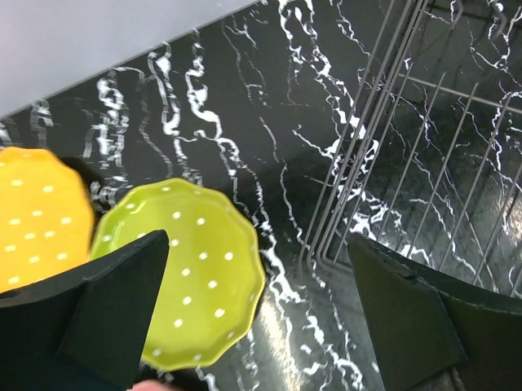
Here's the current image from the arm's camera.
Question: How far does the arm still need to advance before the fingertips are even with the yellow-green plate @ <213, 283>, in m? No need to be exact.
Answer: about 0.07 m

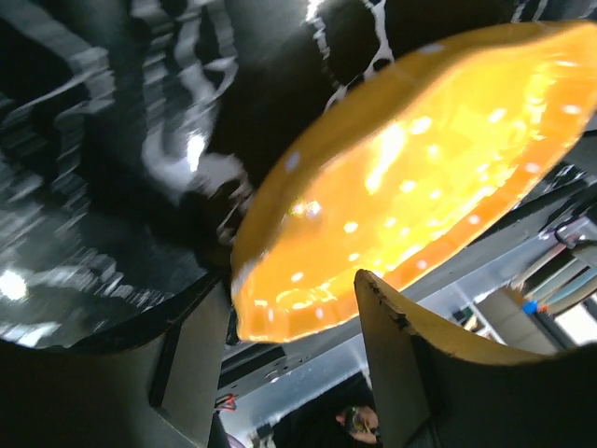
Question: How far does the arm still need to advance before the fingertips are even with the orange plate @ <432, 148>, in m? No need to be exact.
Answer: about 0.04 m

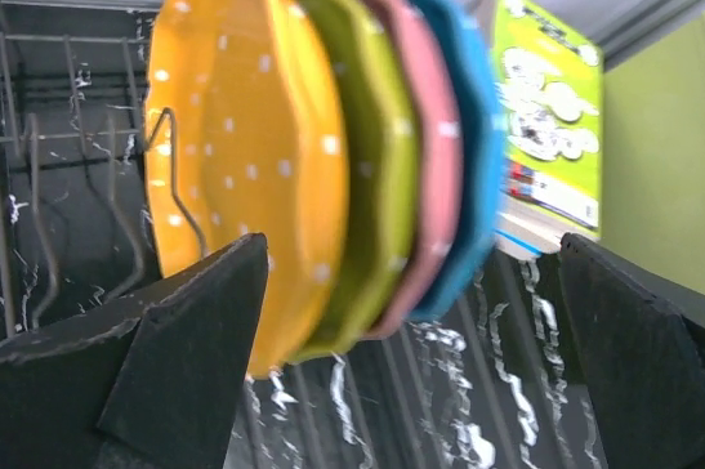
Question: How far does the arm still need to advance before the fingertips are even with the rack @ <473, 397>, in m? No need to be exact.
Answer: about 0.04 m

